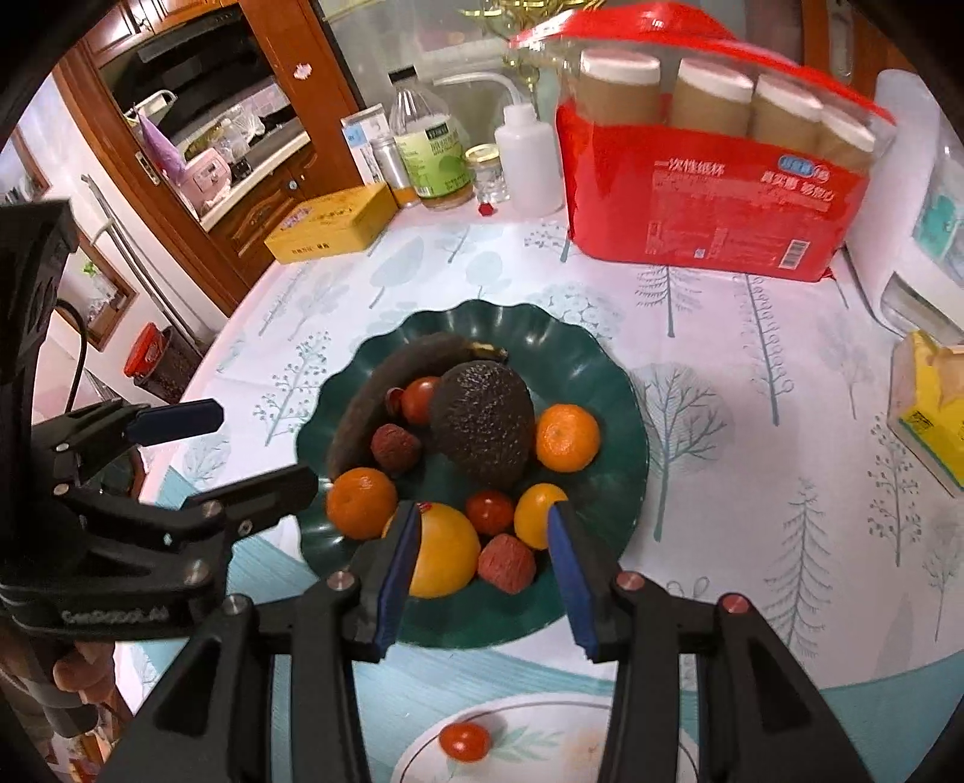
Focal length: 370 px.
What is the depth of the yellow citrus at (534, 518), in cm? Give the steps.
Actual size ~ 3.4 cm
Edge pixels: (525, 543), (549, 484)
Size in the image = sqrt((549 - 525)**2 + (543 - 484)**2) = 64 px
Distance from the camera = focal length * actual size / size in the image = 370 * 3.4 / 64 = 19.7 cm
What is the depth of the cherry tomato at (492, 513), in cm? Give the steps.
Actual size ~ 2.6 cm
Edge pixels: (478, 492), (504, 530)
Size in the image = sqrt((504 - 478)**2 + (530 - 492)**2) = 46 px
Distance from the camera = focal length * actual size / size in the image = 370 * 2.6 / 46 = 20.9 cm
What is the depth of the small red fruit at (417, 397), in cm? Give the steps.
Actual size ~ 3.1 cm
Edge pixels: (411, 424), (423, 377)
Size in the image = sqrt((423 - 411)**2 + (424 - 377)**2) = 49 px
Distance from the camera = focal length * actual size / size in the image = 370 * 3.1 / 49 = 23.4 cm
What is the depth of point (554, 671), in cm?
16.9
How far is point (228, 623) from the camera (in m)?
0.055
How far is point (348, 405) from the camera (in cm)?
27.1
